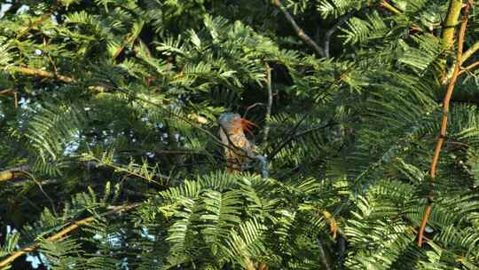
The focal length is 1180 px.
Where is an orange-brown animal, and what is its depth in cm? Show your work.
Position in the image: (235, 140)
Edge pixels: (231, 113), (240, 170)
Apparent size = √((240 - 231)² + (170 - 113)²) = 58 px
Real size ≈ 13.6 cm
Distance = focal length × real size / apparent size = 1180 × 13.6 / 58 = 276.7 cm
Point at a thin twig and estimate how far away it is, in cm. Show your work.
Position in the image: (269, 102)
Edge pixels: (266, 140), (269, 65)
Apparent size = √((269 - 266)² + (140 - 65)²) = 75 px
Real size ≈ 18.5 cm
Distance = focal length × real size / apparent size = 1180 × 18.5 / 75 = 291.1 cm
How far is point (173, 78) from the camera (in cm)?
312.0
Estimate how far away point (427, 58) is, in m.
2.12
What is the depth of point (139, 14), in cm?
352.9
